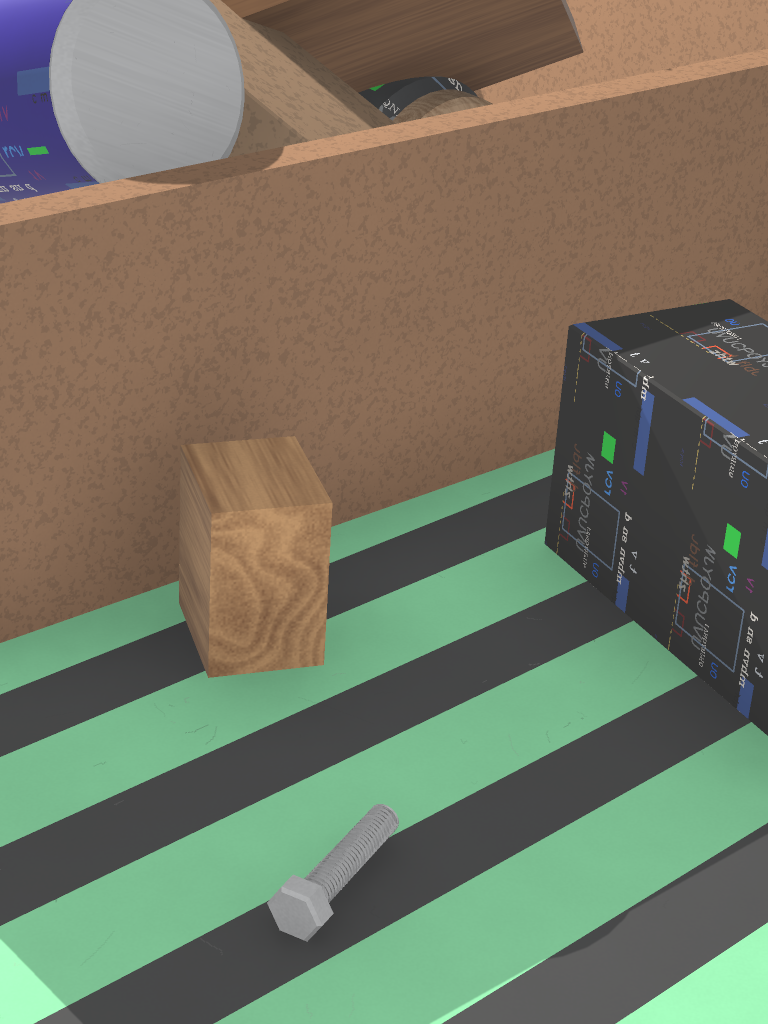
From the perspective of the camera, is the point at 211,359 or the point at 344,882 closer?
the point at 344,882

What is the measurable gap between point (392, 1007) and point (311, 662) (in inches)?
5.30

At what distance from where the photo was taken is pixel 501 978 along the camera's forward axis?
0.438m

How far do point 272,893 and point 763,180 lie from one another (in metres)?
0.344

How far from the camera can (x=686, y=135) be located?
65.1 centimetres

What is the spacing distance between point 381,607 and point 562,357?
0.418 feet

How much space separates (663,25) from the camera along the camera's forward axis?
80.0 centimetres

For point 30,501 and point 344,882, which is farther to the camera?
point 30,501

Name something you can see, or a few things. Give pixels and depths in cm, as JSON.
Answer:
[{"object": "bolt", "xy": [329, 876], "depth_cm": 45.1}]

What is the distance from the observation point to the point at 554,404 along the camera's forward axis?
66.2 centimetres

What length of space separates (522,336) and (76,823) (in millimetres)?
238

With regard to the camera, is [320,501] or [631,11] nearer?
[320,501]

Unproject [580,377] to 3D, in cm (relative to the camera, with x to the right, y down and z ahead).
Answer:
(5.7, -3.9, 57.7)

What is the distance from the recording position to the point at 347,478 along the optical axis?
2.004 feet

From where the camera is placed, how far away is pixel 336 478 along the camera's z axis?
0.608 meters

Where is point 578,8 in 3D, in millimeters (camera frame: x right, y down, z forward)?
(81, -210, 832)

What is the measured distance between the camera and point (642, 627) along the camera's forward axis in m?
0.571

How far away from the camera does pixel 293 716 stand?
52.3cm
